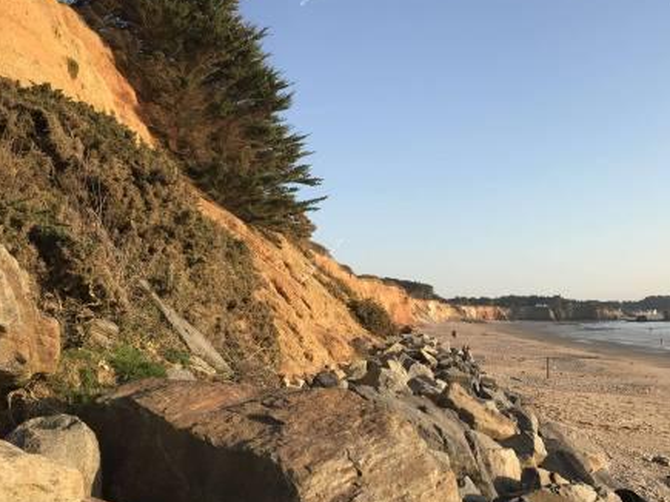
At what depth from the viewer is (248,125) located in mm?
19194

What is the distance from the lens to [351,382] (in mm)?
9969

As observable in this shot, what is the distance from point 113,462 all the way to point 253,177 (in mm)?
13658

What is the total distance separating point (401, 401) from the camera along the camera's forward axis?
319 inches

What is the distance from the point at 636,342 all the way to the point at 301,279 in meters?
38.4

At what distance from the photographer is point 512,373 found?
2457 centimetres

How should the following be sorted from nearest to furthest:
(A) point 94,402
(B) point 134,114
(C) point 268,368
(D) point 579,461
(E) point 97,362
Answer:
(A) point 94,402
(E) point 97,362
(D) point 579,461
(C) point 268,368
(B) point 134,114

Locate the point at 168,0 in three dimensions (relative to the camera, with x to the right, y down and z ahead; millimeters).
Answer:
(-4552, -6851, 17881)

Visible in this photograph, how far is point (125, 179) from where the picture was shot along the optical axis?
423 inches

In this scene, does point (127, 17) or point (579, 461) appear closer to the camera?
point (579, 461)

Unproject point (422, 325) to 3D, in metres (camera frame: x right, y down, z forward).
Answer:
(9.20, 7.85, 65.97)

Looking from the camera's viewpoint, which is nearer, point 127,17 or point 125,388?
point 125,388

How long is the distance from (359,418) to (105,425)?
6.43 ft

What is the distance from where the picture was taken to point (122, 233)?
10.0m

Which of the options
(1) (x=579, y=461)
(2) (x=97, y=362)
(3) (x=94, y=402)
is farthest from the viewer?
(1) (x=579, y=461)

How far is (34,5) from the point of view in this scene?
1476 centimetres

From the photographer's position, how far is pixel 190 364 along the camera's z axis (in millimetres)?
8132

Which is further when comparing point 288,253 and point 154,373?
point 288,253

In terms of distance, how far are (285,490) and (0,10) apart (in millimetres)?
13307

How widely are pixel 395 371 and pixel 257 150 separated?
33.3ft

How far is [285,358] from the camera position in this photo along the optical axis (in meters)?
12.8

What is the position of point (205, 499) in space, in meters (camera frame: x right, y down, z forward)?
(-0.85, 1.63, 4.14)

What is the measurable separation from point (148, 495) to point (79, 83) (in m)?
12.5
